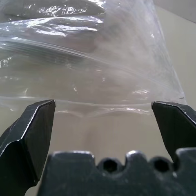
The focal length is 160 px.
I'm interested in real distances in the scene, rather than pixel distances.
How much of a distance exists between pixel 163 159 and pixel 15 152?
0.052 m

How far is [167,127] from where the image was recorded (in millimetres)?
86

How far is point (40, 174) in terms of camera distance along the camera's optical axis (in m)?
0.066

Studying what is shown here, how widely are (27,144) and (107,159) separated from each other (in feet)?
0.098

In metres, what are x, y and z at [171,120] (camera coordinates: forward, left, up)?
(0.081, -0.036, -0.011)

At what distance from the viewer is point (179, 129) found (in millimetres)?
75

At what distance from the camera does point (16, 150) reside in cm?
5.7

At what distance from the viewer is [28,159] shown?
6.0 cm

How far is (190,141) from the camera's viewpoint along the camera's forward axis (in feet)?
0.224

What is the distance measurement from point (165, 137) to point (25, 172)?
7.1 centimetres

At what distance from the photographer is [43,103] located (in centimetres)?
8.2

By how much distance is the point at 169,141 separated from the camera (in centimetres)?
8.4

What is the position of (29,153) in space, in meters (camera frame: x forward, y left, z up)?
(0.060, 0.026, -0.021)
